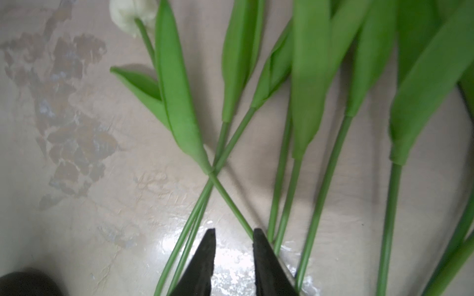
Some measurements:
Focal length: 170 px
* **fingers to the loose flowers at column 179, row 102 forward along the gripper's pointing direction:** 0.057 m
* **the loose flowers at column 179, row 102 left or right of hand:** Left
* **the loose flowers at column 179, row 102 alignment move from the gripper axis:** Left: 0.037 m, up: 0.060 m
